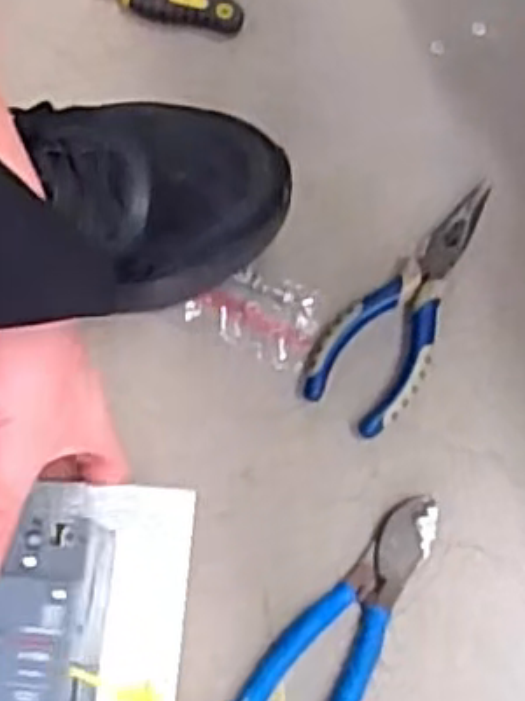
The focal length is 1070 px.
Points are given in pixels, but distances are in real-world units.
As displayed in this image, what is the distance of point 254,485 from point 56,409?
13.4 centimetres

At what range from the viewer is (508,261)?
589 mm

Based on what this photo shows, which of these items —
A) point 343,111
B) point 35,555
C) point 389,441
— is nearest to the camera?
point 35,555

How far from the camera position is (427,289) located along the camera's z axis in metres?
0.572

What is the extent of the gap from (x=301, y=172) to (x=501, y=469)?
0.657 feet

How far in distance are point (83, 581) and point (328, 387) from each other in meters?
0.180

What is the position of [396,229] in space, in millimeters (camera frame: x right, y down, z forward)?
(75, -68, 593)

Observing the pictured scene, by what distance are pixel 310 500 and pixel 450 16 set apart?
30.2 cm

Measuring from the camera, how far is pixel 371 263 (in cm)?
58.6

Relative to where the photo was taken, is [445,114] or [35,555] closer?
[35,555]

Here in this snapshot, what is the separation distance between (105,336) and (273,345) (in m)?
0.090

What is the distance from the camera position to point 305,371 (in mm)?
574

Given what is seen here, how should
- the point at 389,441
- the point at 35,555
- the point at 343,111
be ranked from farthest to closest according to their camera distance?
the point at 343,111
the point at 389,441
the point at 35,555

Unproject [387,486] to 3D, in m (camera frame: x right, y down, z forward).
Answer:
(0.065, 0.070, 0.557)

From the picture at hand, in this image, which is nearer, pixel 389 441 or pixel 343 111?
pixel 389 441

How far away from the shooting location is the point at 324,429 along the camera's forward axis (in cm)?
56.7

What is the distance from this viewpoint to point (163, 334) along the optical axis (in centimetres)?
58.0

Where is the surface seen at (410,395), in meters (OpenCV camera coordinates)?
(0.078, 0.023, 0.563)

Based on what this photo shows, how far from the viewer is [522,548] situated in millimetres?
553

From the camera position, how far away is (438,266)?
0.577 meters

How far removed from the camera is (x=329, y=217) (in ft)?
1.970

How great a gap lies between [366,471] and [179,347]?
4.72 inches
